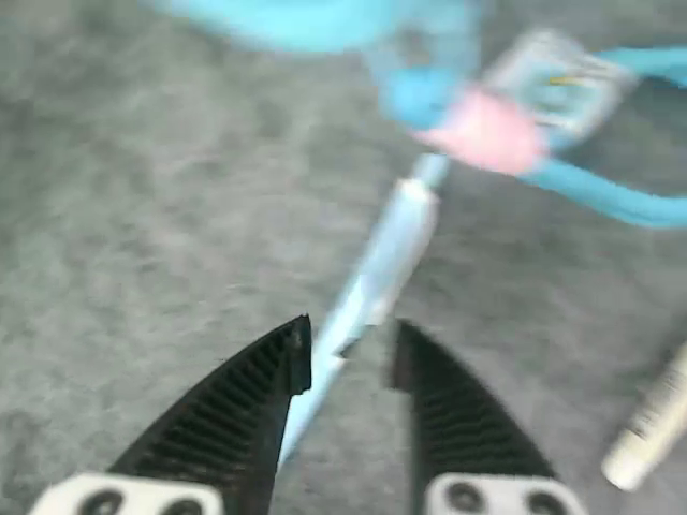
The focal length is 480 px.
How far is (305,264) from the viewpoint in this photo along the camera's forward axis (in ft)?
0.529

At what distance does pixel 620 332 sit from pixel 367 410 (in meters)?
0.094

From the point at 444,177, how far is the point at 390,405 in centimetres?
8.4

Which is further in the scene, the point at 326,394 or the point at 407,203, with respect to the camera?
the point at 326,394

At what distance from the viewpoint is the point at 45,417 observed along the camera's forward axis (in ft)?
0.583

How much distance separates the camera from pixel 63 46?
0.461 ft

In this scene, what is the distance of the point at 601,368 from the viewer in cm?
17.5

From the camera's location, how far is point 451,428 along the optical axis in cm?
9.1

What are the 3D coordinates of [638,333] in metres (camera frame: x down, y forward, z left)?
(0.027, 0.172, -0.101)

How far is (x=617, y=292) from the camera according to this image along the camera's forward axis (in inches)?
6.60

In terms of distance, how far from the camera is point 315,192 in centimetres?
15.4

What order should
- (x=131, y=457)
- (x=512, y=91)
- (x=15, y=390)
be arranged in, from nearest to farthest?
(x=131, y=457), (x=512, y=91), (x=15, y=390)

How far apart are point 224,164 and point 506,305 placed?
10.5 centimetres

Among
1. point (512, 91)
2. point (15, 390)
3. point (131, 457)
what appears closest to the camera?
point (131, 457)

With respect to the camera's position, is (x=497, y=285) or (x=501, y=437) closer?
(x=501, y=437)

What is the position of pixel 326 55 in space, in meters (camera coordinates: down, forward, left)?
(-0.060, 0.143, 0.008)

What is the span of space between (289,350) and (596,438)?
0.441 feet

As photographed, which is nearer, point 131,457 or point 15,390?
point 131,457

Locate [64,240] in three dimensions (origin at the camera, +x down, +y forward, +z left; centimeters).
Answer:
(-0.6, 15.8, 9.4)

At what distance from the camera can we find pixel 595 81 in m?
0.148

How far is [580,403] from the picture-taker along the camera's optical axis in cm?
17.9
